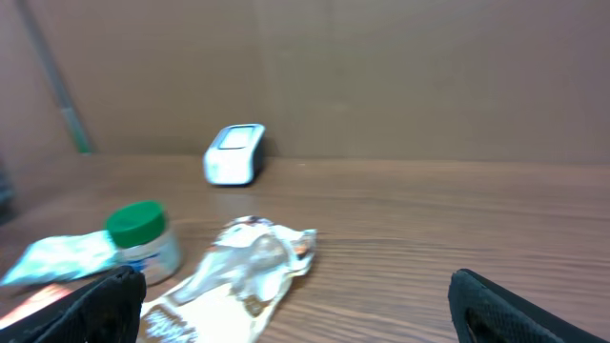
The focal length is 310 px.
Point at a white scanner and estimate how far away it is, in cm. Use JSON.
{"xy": [233, 157], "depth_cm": 56.4}
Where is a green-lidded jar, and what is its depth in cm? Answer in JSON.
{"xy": [140, 232], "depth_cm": 34.2}
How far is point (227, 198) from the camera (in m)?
0.552
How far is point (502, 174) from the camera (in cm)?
50.2
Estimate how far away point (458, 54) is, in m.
0.497
